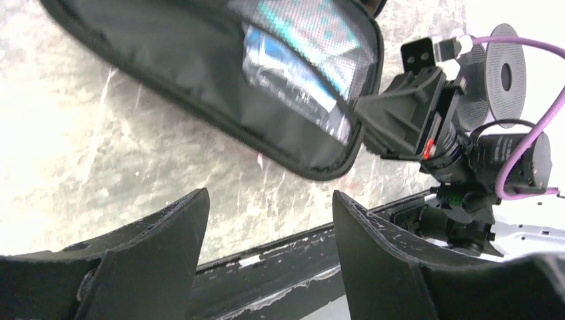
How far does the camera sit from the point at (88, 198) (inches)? 10.9 in
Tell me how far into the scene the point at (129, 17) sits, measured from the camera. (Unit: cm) 19.0 cm
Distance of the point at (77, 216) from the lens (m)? 0.272 m
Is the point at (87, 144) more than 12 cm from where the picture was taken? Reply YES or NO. YES
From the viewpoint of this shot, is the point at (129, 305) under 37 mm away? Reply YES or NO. NO
